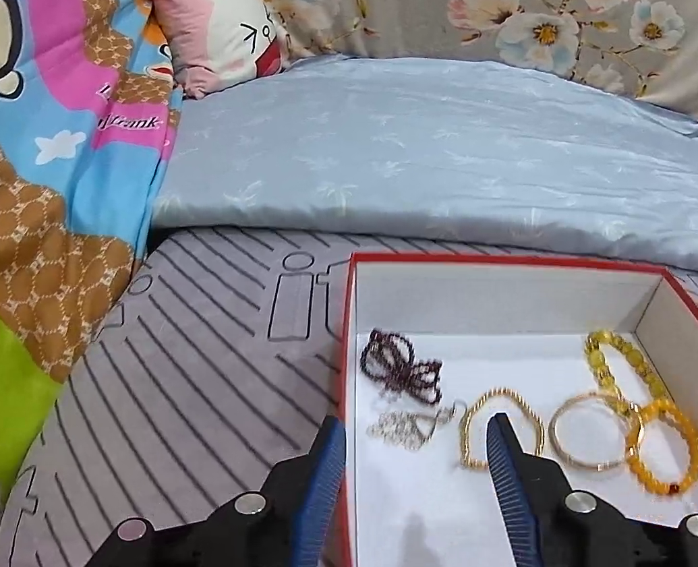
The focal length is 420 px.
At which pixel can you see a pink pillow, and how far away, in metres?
(217, 26), 0.706 metres

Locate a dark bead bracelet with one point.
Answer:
[400, 366]

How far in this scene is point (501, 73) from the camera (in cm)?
90.5

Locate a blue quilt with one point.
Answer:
(479, 162)

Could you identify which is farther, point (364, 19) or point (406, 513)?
point (364, 19)

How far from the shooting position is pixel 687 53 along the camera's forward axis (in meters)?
0.718

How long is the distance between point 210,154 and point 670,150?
0.870 meters

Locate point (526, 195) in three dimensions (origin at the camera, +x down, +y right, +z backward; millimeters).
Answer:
(-91, 175, -383)

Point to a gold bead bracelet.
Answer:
[502, 410]

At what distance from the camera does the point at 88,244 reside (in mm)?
343

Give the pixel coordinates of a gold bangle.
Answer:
(589, 441)

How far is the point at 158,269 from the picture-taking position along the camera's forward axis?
1.140ft

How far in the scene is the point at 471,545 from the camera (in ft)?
0.531

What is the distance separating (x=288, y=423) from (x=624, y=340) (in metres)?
0.245

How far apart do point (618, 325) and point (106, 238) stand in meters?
0.449

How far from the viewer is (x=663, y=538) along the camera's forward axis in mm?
53

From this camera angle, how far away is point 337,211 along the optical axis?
0.362 meters

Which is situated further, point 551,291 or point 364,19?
point 364,19

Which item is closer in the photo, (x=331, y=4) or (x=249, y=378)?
(x=249, y=378)

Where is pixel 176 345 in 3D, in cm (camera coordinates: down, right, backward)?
(4.1, -12.3, -27.2)

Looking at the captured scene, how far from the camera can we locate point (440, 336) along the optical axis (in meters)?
0.276

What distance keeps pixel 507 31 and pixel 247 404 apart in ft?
3.513
